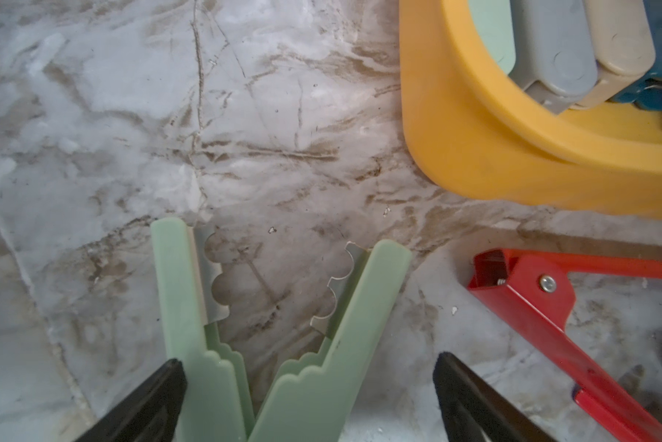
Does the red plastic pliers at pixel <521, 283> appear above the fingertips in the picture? Yes.
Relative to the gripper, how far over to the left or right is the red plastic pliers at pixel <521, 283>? 0.093 m to the right.
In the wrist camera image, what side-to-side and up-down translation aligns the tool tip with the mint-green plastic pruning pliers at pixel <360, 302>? 0.023 m to the right; 0.016 m up.
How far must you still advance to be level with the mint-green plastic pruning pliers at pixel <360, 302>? 0.017 m.
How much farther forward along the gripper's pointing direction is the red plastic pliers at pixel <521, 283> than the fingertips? 0.023 m.
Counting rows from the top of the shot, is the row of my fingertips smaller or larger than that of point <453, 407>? Smaller.
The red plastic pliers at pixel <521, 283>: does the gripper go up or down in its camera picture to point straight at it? Up.
